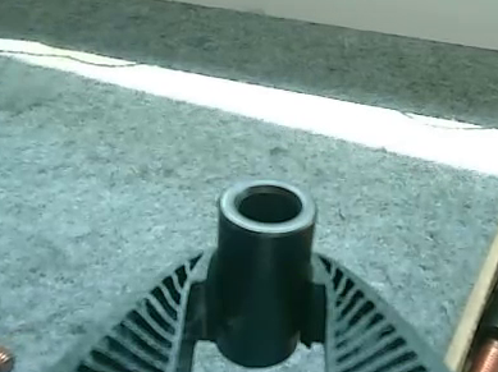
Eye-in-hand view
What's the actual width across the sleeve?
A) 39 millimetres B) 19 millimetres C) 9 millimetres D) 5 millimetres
B
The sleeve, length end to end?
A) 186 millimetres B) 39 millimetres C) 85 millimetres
B
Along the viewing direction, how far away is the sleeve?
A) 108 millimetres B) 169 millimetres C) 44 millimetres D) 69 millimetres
A
